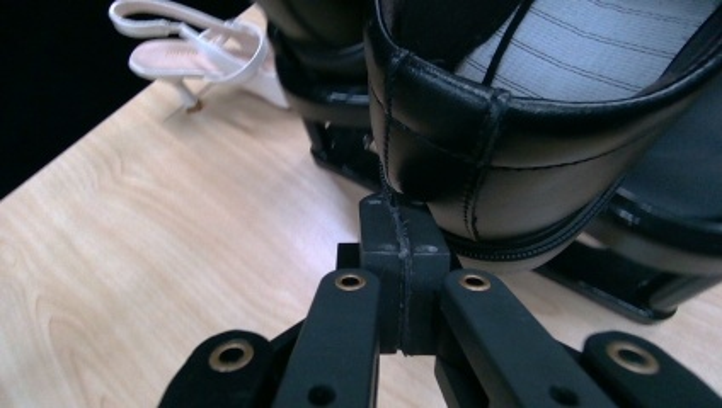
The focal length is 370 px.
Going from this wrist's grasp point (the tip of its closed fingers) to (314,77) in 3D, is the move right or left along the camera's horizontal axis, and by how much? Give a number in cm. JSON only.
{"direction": "left", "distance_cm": 3.4}

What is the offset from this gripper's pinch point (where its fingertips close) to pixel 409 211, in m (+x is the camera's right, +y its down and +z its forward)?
(0.005, -0.004, -0.010)

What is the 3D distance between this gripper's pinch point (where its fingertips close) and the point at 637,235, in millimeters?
100

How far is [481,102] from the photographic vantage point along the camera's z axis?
6.9 centimetres

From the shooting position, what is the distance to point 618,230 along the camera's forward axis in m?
0.142

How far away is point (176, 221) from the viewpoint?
1.041 feet

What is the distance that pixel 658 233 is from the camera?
5.37 inches

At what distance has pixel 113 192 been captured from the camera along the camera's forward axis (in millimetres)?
350

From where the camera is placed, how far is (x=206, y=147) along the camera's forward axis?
0.359 meters

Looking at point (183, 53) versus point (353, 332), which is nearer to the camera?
point (353, 332)

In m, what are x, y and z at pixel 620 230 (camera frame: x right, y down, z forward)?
(0.100, 0.010, 0.142)

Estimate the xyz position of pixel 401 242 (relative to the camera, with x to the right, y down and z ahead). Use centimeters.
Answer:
(0.9, 0.9, 8.5)

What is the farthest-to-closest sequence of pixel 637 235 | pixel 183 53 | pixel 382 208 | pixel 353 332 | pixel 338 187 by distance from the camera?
pixel 183 53, pixel 338 187, pixel 637 235, pixel 382 208, pixel 353 332

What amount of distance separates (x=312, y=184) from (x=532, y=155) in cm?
24.9

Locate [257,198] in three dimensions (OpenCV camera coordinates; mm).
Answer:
(-87, -5, 315)

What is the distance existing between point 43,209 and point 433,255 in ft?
1.389

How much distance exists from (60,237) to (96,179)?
2.50 inches

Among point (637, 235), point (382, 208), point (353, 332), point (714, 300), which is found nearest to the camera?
point (353, 332)

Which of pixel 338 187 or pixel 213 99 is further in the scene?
pixel 213 99

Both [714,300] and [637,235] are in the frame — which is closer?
[637,235]

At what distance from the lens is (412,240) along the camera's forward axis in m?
0.085

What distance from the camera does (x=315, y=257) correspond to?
276mm

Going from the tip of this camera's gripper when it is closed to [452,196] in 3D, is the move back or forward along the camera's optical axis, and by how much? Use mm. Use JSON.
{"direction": "back", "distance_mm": 18}

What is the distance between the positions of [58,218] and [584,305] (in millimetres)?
440

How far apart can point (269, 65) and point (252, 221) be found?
14.2 cm

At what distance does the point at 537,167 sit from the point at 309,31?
0.129 meters

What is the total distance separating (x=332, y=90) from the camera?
7.89 inches
